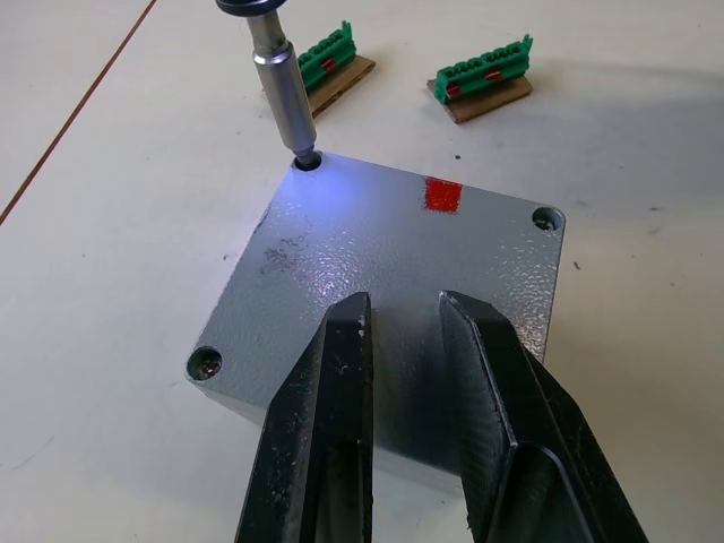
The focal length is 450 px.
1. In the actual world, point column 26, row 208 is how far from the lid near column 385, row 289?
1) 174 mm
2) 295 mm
1
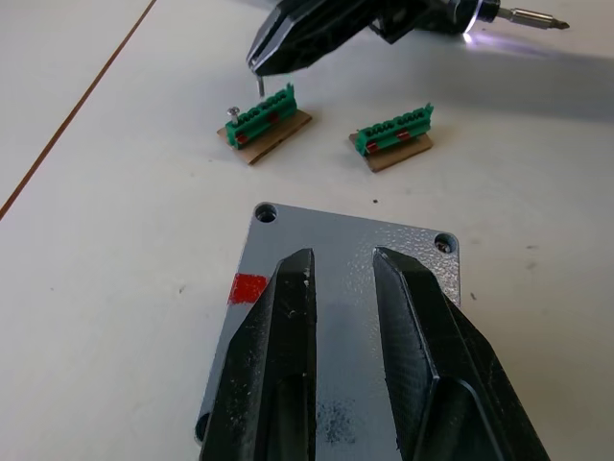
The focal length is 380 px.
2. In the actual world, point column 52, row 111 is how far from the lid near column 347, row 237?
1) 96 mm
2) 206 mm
2
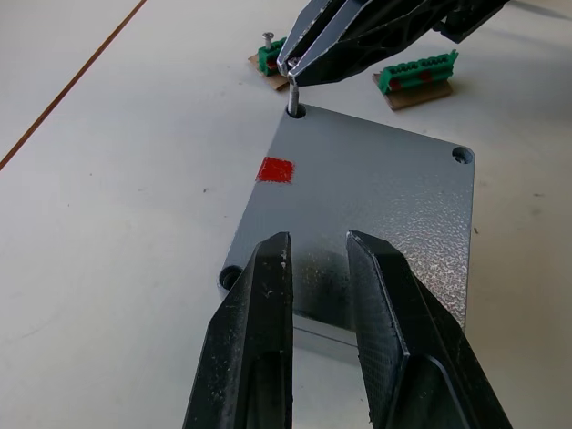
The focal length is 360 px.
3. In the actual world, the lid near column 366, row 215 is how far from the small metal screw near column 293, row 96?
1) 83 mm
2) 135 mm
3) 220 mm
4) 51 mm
4
